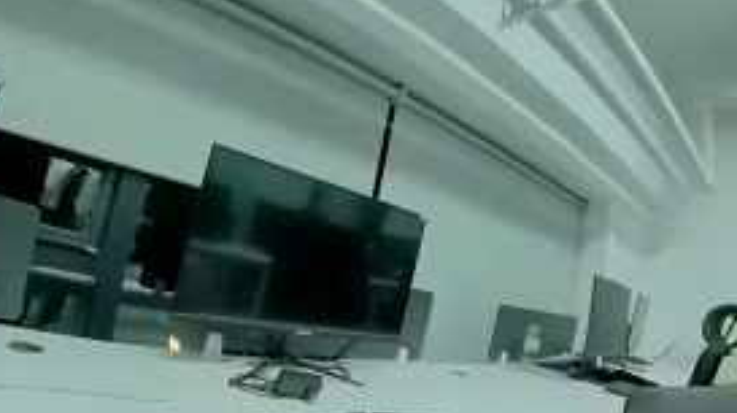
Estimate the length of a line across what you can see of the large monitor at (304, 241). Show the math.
Physical span ≈ 34.3 cm
Endpoints: (283, 328), (319, 181)
Apparent span = √((319 − 283)² + (328 − 181)²) = 151 px
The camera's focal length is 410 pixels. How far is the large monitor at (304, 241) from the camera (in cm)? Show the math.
Depth = focal length × physical span / apparent span = 410 × 34.3 / 151 = 93.1 cm
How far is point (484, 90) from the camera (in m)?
1.617
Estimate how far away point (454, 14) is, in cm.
136.2
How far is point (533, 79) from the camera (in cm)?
165.9
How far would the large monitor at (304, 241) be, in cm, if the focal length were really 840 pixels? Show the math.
Depth = focal length × physical span / apparent span = 840 × 34.3 / 151 = 190.8 cm
